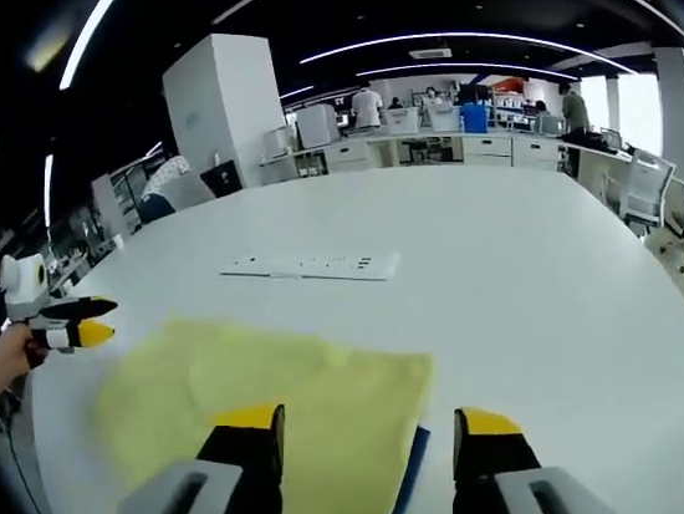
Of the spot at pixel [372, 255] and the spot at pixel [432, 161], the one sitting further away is the spot at pixel [432, 161].
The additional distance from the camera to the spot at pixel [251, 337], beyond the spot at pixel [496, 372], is 9.5 centimeters.
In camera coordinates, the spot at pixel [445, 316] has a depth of 22.7 centimeters.
